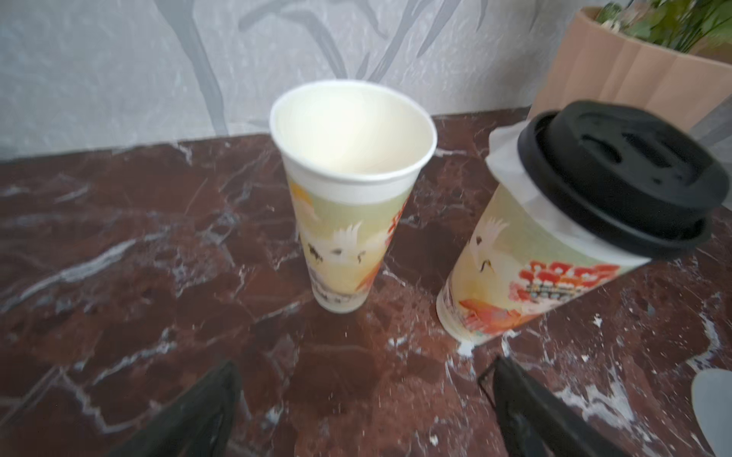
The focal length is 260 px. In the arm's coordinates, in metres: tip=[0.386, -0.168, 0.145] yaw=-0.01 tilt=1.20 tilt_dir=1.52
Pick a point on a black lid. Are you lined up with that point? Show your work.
Black lid: pixel (629, 176)
Where the gripper would land if it went straight down: (345, 423)
Error right in the image: about 0.103 m
Error up in the image: about 0.058 m
Image right, in the arm's axes = (cos(yaw), sin(yaw)) = (cos(-0.01), sin(-0.01)) = (1.000, -0.010)
Image up, in the arm's axes = (-sin(yaw), cos(yaw)) = (0.010, 1.000)
Move = error right * image right + error up * image up = 0.103 * (1.000, -0.010) + 0.058 * (0.010, 1.000) = (0.104, 0.057) m
New position = tip + move = (0.386, -0.168) + (0.104, 0.057) = (0.490, -0.111) m
Length of the move = sqrt(0.104^2 + 0.057^2) = 0.119 m
Lined up (within 0.02 m)? 0.119 >= 0.02, so no
